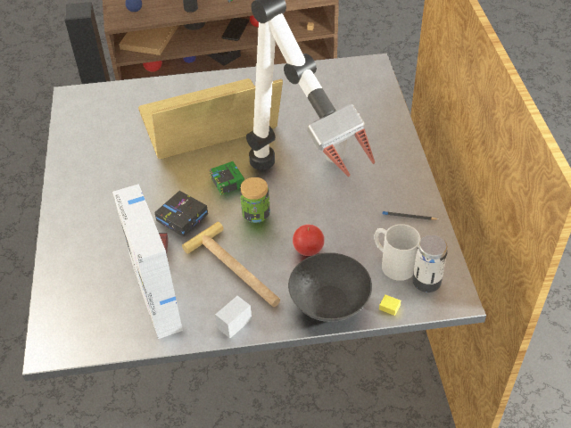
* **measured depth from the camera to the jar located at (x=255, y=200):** 1.90 meters
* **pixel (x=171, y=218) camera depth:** 1.93 meters
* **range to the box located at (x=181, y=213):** 1.95 meters
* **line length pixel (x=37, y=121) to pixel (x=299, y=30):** 1.38 meters
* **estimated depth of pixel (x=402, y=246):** 1.86 meters
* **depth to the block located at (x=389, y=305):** 1.76 meters
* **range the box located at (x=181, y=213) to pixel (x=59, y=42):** 2.49 meters
